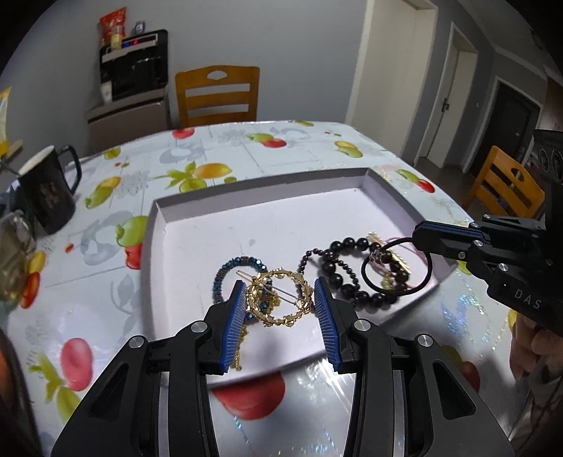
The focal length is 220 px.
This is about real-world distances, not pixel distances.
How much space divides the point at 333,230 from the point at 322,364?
149 mm

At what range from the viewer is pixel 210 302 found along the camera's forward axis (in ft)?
0.56

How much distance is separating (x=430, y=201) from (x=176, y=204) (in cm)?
40.8

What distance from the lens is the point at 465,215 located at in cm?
31.7

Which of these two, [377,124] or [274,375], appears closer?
[274,375]

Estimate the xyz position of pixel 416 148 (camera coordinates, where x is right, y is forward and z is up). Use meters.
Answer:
(1.625, 2.105, 1.009)

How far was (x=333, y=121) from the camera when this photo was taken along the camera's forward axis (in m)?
1.48

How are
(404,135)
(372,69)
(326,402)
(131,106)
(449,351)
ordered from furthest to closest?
(404,135) > (372,69) > (131,106) > (449,351) > (326,402)

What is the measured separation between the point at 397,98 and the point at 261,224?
226.7cm

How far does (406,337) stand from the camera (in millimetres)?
160

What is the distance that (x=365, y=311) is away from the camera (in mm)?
176

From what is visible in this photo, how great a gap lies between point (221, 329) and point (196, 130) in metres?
0.49

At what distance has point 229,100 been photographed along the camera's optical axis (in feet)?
2.96

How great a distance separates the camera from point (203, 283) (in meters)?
0.18

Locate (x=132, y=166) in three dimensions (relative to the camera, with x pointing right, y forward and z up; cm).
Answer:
(-27.9, 32.0, 12.3)

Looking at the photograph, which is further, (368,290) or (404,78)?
(404,78)

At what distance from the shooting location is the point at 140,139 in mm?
399

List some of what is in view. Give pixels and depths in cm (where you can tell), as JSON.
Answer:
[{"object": "blue bead bracelet", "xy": [225, 269]}, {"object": "black hair tie", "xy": [429, 267]}, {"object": "white shallow tray", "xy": [165, 228], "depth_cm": 22.2}, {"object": "gold chain", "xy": [236, 359]}, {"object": "round gold hair clip", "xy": [302, 281]}]
